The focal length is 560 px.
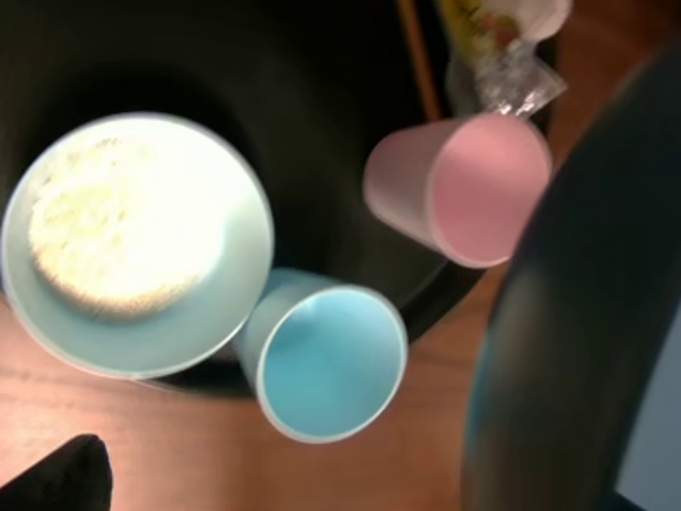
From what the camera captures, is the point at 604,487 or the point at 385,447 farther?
the point at 385,447

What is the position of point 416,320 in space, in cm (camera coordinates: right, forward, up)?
(4.9, 37.3, -4.3)

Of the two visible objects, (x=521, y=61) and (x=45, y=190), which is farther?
(x=521, y=61)

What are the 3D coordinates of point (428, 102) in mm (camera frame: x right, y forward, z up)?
(53, 349, 93)

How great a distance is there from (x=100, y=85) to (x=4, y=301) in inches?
4.63

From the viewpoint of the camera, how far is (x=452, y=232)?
276 millimetres

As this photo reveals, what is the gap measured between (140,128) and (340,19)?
135 mm

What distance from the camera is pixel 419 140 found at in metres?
0.291

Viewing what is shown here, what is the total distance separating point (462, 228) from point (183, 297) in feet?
0.489

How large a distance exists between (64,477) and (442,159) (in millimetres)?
224

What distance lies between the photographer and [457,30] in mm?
328

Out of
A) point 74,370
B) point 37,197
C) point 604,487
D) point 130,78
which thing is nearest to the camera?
point 604,487

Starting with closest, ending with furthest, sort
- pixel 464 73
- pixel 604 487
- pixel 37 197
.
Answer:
pixel 604 487 < pixel 37 197 < pixel 464 73

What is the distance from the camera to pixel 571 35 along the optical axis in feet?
1.315

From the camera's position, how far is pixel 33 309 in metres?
0.239

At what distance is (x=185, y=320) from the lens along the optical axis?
28.7cm

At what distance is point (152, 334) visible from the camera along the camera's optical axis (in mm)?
282

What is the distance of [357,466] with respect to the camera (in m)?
0.396

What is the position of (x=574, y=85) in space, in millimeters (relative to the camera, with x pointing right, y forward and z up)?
(166, 412, 121)

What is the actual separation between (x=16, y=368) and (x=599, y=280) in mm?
293

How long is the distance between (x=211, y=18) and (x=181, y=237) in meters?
0.113

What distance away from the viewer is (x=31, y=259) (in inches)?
9.98
